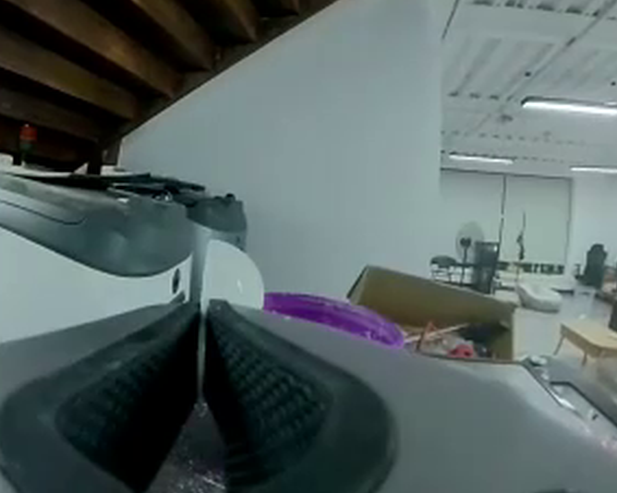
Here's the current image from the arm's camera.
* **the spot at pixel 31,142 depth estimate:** 3 feet
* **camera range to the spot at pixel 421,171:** 5 feet
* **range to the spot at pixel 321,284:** 6 feet
